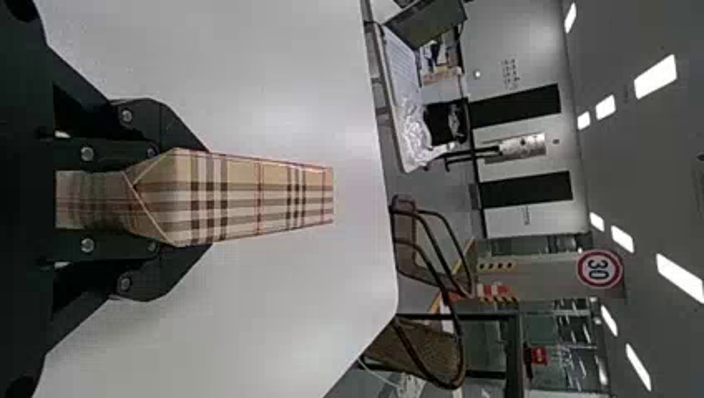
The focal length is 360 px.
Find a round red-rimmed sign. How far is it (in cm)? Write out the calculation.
Position in the image: (600, 267)
Edge pixels: (600, 251), (600, 287)
Size in pixels = 287 − 251 = 36 px
Real size ≈ 42.9 cm
Depth = focal length × real size ÷ size in pixels = 360 × 42.9 ÷ 36 = 429.0 cm
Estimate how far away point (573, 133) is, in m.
8.992
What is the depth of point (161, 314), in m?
0.232
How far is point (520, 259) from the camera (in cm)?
765.5
